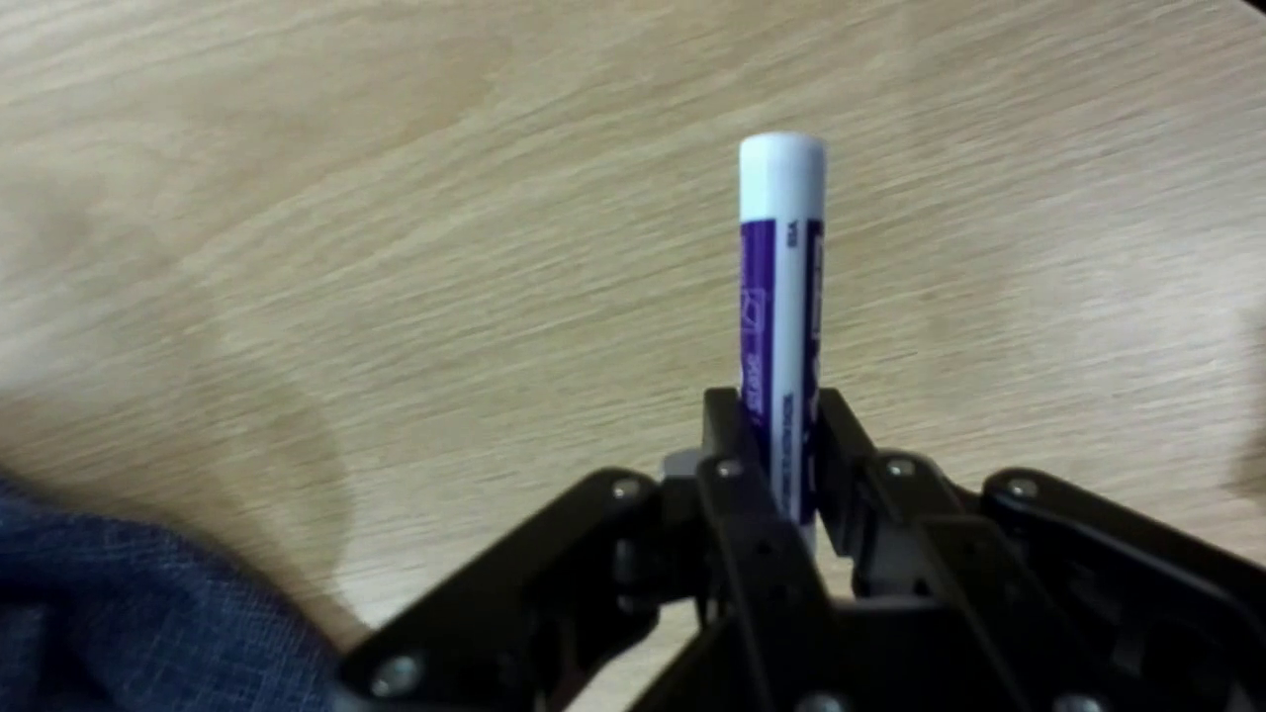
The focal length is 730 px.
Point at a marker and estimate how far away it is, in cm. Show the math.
Position in the image: (779, 156)
Edges: (741, 341), (819, 341)
Span in pixels = 819 - 741 = 78 px
True span ≈ 1.6 cm
Distance = focal length · true span / span in pixels = 730 · 1.6 / 78 = 15.0 cm
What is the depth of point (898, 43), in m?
0.20
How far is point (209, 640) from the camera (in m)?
0.25
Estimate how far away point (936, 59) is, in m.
0.20
